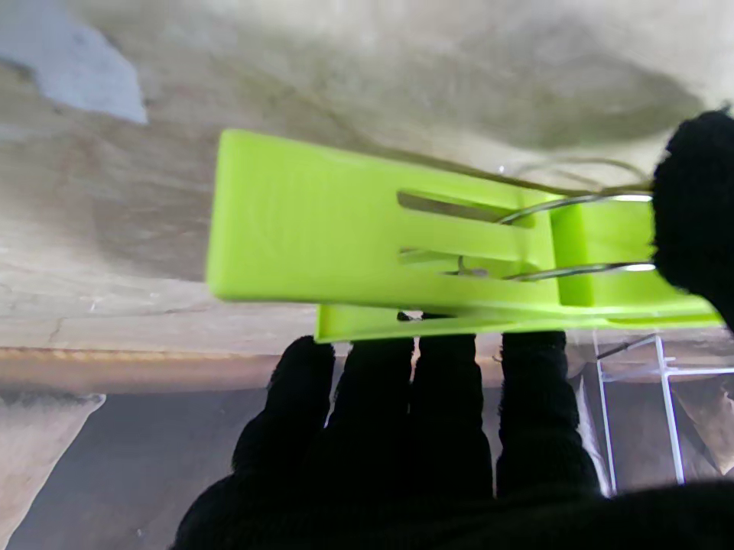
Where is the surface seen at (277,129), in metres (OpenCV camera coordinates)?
(-0.015, -0.026, 0.075)

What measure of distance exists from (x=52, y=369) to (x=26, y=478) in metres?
0.088

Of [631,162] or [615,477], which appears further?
[615,477]

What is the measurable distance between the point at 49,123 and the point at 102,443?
16.04 inches

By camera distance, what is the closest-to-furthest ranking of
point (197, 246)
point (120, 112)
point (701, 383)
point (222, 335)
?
point (120, 112), point (197, 246), point (222, 335), point (701, 383)

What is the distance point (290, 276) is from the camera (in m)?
0.068

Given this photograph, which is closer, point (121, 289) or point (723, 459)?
point (121, 289)

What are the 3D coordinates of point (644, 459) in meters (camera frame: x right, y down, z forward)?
(0.437, 0.291, 0.613)

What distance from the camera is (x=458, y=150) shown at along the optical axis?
0.262 feet

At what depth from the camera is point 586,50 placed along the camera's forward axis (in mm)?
57

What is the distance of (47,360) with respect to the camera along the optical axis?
0.392 meters

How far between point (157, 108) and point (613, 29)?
0.071m

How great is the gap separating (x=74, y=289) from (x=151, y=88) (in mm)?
157

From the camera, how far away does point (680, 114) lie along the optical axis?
69 mm

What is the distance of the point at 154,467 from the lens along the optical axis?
403mm

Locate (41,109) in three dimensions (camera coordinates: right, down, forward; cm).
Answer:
(-5.4, -2.8, 7.4)

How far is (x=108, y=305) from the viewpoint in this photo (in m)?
0.226

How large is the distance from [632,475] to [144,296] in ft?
2.286

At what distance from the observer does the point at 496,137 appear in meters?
0.077

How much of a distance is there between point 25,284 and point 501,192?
0.193m

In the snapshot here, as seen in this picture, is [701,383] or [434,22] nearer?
[434,22]

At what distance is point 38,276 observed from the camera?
0.564 ft

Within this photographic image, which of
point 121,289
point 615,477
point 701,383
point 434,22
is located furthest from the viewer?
point 701,383
